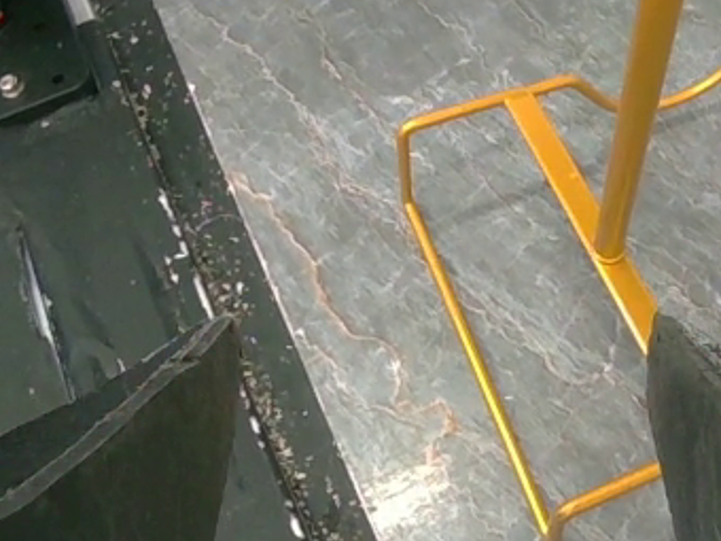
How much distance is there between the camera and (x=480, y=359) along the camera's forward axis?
34.1 centimetres

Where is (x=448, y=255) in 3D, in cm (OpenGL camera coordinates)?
(3.6, 0.6, -36.8)

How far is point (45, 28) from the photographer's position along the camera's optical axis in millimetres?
456

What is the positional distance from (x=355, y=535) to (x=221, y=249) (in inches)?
5.23

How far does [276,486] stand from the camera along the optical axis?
332 millimetres

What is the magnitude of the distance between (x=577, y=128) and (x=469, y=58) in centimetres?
6.4

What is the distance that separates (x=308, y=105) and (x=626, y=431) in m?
0.203

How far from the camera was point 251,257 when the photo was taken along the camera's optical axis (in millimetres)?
383

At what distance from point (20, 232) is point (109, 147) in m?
0.054

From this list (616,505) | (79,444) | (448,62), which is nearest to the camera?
(79,444)

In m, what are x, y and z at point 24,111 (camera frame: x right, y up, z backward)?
(-0.152, 0.073, -0.431)

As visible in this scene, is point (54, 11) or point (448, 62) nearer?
point (448, 62)

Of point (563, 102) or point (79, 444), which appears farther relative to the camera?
point (563, 102)

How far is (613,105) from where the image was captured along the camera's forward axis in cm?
36.0

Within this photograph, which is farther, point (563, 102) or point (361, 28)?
point (361, 28)

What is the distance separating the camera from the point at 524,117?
0.334 meters

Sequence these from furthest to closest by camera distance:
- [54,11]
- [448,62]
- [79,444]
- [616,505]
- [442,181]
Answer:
[54,11] > [448,62] > [442,181] > [616,505] > [79,444]

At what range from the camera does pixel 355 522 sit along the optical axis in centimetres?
32.1

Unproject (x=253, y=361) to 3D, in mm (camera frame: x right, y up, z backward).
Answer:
(-40, -35, -359)

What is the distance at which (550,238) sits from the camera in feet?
1.196

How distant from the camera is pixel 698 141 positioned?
377 millimetres

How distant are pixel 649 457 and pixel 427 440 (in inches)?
3.10

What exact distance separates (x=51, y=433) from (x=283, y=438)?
24.6cm
